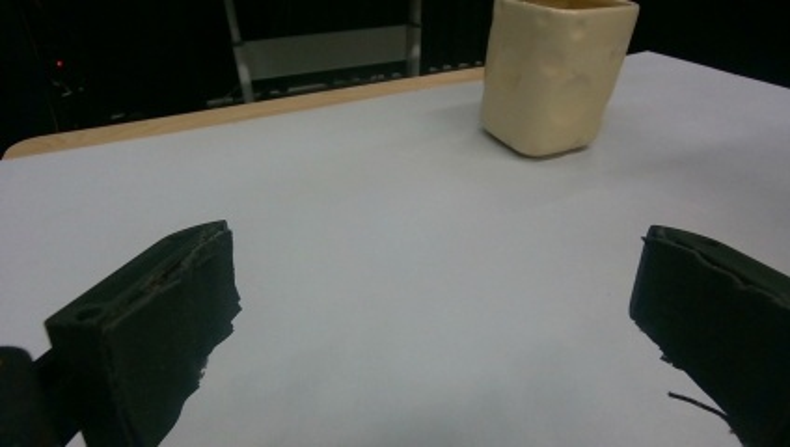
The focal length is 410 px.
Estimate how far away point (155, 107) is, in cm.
157.0
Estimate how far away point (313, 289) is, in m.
0.21
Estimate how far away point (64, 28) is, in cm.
134.9
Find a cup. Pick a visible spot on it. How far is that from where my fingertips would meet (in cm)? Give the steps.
Where the fingertips would meet: at (429, 250), depth ≈ 11.4 cm
Cup: at (558, 40), depth ≈ 27.1 cm
Ahead = object depth − fingertip depth = 27.1 − 11.4 = 15.7 cm
Right of the fingertips ≈ 10.0 cm
Down from the fingertips ≈ -13.2 cm
Total distance = √(ahead² + right² + down²) = √(15.7² + 10.0² + (-13.2)²) = 22.8 cm
